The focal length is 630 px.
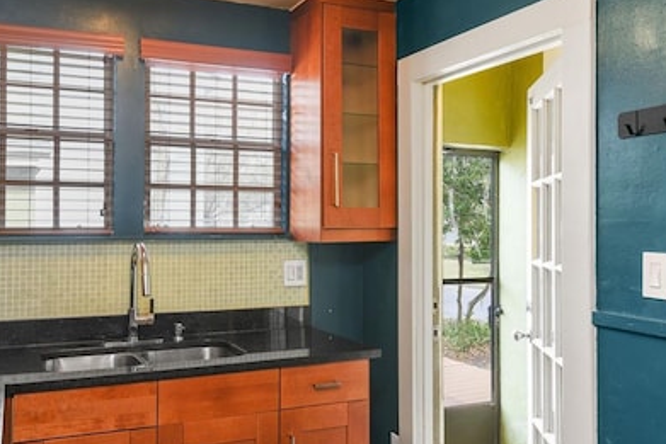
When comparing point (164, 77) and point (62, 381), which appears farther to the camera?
point (164, 77)

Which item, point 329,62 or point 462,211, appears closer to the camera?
point 329,62

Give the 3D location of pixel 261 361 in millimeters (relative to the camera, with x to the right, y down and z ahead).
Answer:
(-263, 510, 2264)

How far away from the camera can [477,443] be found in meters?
3.41

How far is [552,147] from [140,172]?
1665 millimetres

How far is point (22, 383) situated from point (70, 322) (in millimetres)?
670

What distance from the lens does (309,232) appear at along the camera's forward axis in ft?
9.20

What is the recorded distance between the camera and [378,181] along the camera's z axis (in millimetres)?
2863

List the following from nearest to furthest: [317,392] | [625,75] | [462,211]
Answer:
[625,75]
[317,392]
[462,211]

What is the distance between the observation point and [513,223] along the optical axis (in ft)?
11.5

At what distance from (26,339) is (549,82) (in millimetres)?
2273

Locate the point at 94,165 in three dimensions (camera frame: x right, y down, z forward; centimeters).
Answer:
(-101, -24, 260)

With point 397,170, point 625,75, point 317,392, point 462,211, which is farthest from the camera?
point 462,211

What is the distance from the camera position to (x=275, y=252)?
9.82 ft

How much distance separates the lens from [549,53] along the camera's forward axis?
2985 mm

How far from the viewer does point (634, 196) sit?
184cm

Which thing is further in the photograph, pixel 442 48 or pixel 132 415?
pixel 442 48

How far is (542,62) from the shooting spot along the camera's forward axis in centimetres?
339

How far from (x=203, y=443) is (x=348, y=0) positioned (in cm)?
194

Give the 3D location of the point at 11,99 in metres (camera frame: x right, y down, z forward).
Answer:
(-1.29, -0.49, 2.45)

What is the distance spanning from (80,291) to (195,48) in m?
1.17

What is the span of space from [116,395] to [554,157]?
1779mm

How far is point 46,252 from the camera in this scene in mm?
2516
